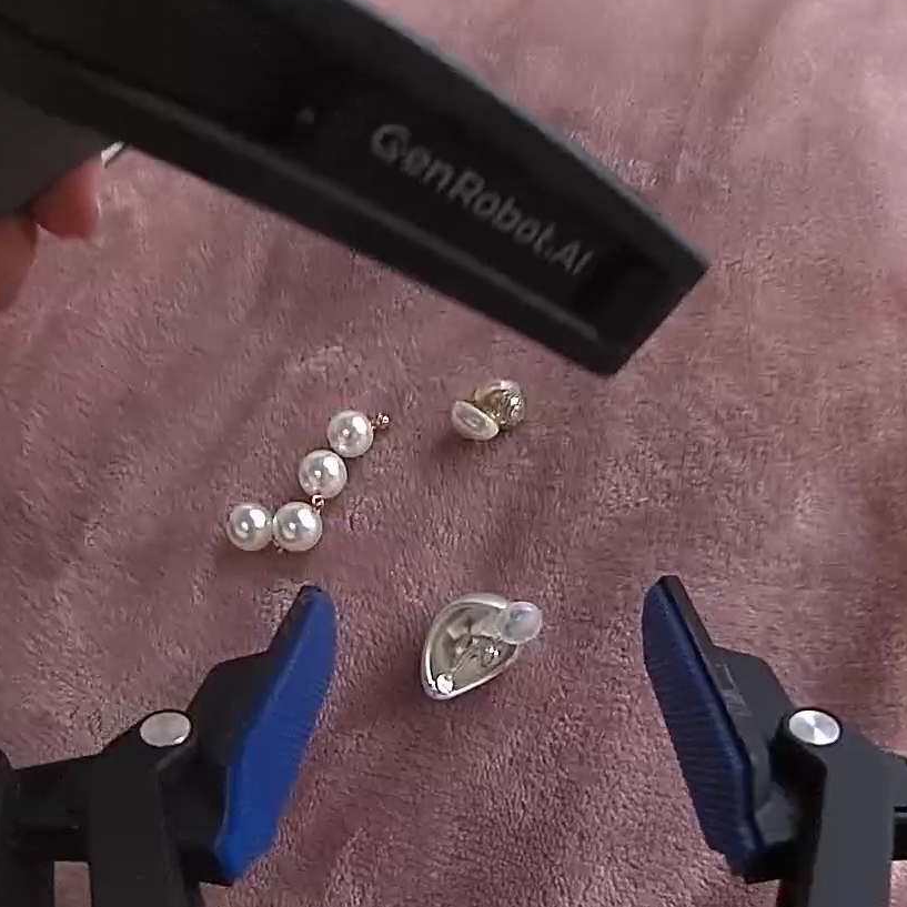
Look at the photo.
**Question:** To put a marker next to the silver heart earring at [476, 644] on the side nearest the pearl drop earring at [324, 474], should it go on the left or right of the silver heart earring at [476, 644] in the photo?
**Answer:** left

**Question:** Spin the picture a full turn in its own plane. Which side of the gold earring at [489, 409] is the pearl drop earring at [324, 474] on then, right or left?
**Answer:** left

